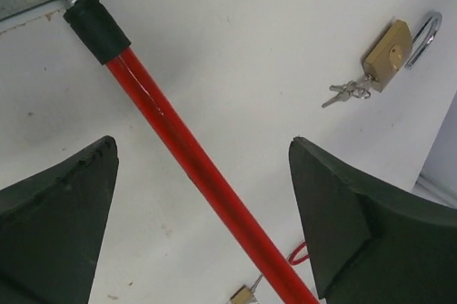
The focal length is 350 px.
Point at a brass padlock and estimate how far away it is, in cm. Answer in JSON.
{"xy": [389, 55], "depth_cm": 32.9}
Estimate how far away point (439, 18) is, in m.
0.38
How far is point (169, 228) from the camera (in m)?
0.28
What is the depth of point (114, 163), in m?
0.14
